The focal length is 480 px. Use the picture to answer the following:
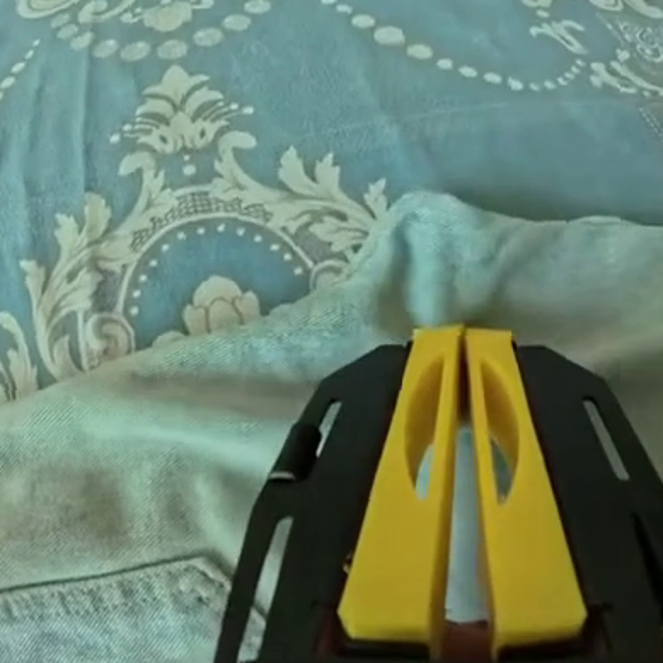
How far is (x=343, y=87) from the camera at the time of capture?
283 millimetres

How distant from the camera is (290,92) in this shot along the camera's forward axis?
28.0 centimetres

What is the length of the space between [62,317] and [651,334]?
0.967 ft

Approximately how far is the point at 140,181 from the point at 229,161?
5.1 centimetres

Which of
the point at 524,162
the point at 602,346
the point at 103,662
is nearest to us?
the point at 103,662

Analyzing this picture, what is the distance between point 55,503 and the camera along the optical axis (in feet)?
0.555

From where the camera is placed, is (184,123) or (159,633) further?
(184,123)

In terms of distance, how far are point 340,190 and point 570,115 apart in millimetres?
177

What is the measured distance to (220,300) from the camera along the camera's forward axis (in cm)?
22.9

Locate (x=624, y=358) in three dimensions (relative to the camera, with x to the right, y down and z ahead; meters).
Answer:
(0.138, 0.013, 0.197)

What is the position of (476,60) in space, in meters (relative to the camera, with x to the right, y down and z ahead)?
(0.093, -0.195, 0.299)

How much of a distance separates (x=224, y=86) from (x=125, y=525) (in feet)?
0.819

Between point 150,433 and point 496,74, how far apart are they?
30.6 centimetres

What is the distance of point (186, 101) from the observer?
0.277 meters

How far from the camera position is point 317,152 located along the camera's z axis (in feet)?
0.862

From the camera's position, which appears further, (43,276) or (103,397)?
(43,276)

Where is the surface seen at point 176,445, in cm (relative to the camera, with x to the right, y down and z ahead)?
(-6.2, 4.3, 18.3)

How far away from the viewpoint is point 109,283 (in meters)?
0.232

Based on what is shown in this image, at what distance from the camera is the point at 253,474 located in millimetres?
184

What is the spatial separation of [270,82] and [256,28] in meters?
0.064

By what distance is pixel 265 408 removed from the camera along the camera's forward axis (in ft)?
0.616

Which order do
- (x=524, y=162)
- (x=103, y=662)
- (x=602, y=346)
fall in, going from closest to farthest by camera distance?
(x=103, y=662) < (x=602, y=346) < (x=524, y=162)

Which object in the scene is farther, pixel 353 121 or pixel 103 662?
pixel 353 121
